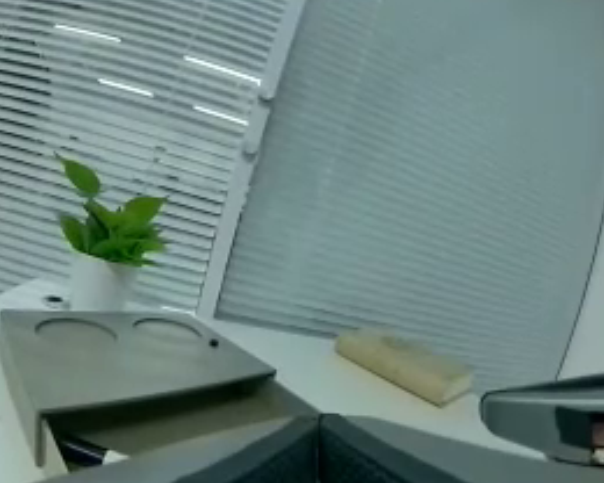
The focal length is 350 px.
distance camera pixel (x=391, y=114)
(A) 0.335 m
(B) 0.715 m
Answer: B
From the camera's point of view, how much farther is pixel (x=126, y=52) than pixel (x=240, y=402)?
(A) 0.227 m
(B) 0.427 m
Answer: A
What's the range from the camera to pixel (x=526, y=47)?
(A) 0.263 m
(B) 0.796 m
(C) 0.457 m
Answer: B
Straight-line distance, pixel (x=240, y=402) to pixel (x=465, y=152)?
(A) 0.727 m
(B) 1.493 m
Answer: A
